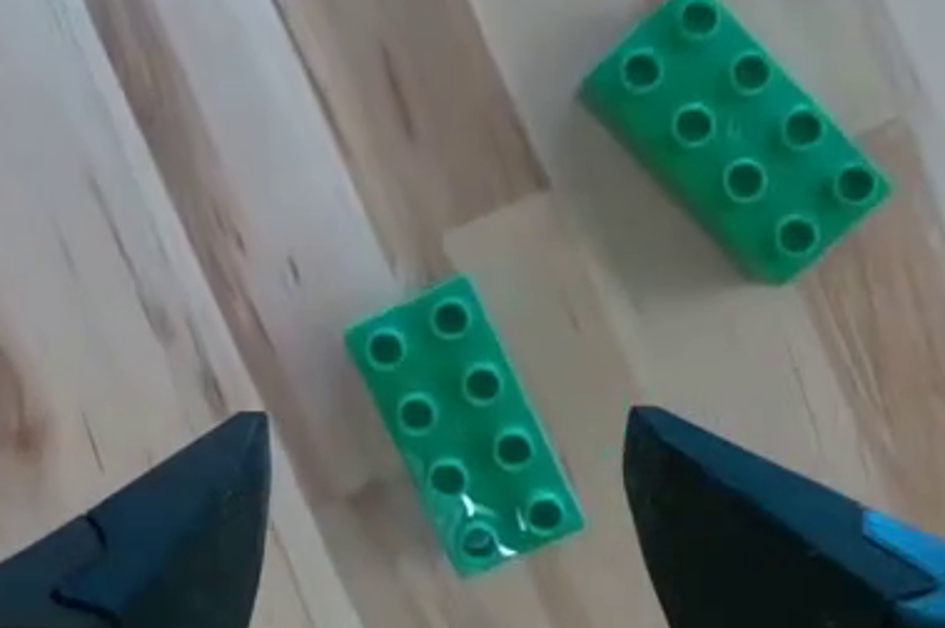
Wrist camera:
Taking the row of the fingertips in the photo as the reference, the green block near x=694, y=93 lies above it.
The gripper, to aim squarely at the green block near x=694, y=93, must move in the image up.
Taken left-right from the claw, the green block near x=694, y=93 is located 57 mm to the right.
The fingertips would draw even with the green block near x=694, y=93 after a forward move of 84 mm.
